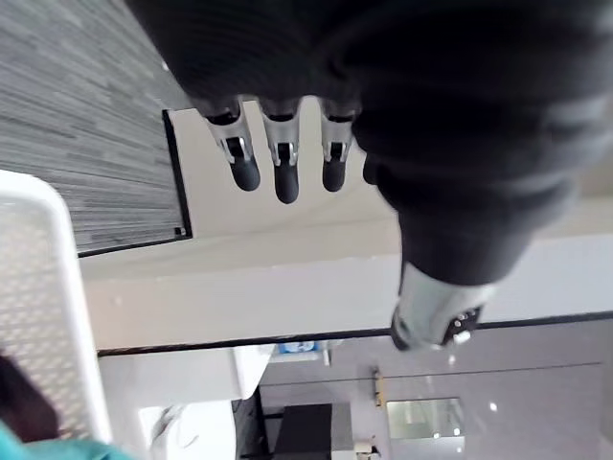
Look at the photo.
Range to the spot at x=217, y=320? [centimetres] 43.0 centimetres.
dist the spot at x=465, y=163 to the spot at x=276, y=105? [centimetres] 9.1 centimetres.
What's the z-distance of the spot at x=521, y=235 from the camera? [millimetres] 80 millimetres.
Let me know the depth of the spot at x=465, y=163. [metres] 0.067 metres.
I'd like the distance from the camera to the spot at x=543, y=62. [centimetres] 5.3 centimetres.
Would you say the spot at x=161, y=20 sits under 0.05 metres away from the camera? No.
